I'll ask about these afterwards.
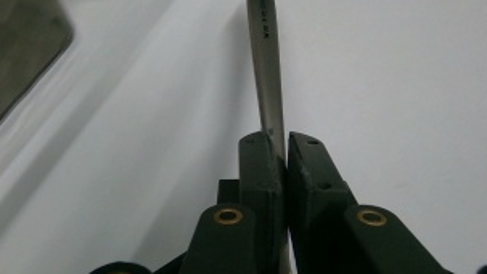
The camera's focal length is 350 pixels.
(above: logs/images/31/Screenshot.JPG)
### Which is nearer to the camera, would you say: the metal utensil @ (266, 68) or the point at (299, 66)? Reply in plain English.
Looks like the metal utensil @ (266, 68).

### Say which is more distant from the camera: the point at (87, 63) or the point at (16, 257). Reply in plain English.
The more distant is the point at (87, 63).

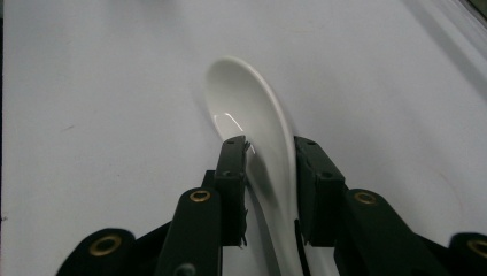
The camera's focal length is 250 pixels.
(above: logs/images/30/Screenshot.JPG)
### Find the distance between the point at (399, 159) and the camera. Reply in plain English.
111 mm or so.

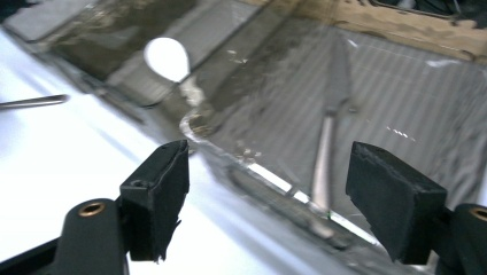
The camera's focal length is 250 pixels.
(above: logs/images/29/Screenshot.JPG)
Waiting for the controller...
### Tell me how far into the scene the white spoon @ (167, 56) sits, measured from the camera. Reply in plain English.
Maybe 299 mm.

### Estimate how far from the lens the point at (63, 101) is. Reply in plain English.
304 mm from the camera.

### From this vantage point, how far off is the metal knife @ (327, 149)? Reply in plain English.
Estimated at 222 mm.

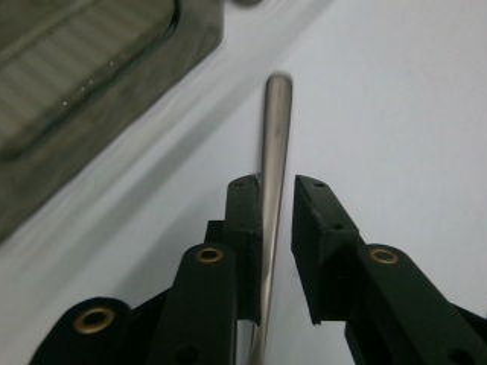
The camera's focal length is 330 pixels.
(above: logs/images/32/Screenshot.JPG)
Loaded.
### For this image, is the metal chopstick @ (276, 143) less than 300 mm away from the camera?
Yes

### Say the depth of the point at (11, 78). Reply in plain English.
Close to 158 mm.

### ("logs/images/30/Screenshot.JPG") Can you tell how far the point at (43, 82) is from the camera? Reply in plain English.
Maybe 131 mm.

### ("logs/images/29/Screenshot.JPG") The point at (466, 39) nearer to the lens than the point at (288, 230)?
No

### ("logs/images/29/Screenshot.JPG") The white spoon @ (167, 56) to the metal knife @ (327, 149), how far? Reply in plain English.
Estimated: 213 mm.

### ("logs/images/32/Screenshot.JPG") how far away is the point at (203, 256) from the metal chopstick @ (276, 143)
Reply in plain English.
Roughly 86 mm in a straight line.

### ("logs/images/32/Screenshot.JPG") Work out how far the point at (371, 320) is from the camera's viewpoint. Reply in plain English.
About 65 mm.

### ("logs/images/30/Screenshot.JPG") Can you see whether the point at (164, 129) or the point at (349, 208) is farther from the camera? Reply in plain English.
The point at (164, 129) is deeper.

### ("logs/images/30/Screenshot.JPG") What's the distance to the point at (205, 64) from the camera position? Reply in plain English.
133 mm or so.

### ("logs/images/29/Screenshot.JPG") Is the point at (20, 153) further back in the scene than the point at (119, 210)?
Yes

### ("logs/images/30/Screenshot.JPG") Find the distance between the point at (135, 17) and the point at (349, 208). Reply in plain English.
My estimate is 152 mm.

